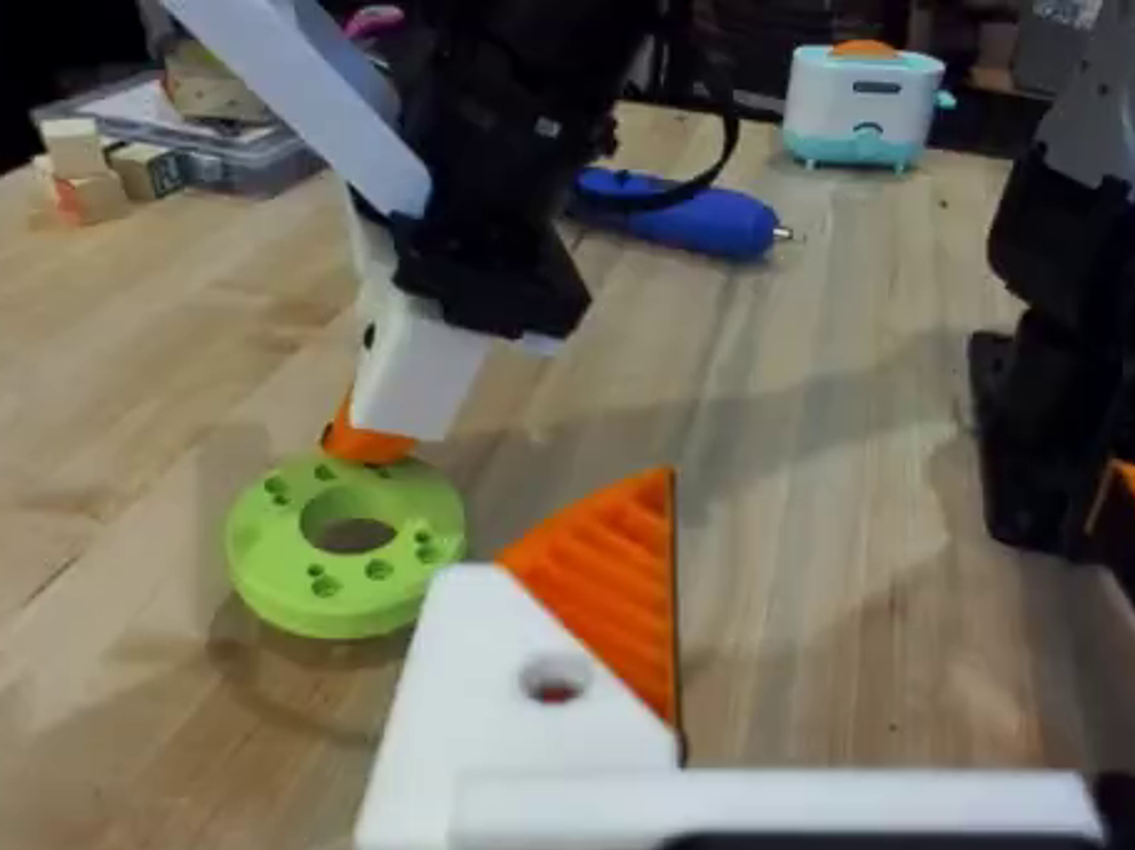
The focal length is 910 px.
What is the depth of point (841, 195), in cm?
78.1
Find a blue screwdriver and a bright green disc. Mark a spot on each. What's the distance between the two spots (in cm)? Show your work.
Blue screwdriver: pixel (719, 225), depth ≈ 63.3 cm
Bright green disc: pixel (342, 534), depth ≈ 37.6 cm
Gap in the image plane ≈ 25.6 cm
Depth gap = 63.3 − 37.6 = 25.7 cm
Distance = √(gap in the image plane² + depth gap²) = √(25.6² + 25.7²) = 36.3 cm
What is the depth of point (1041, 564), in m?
0.423
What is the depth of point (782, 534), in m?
0.424
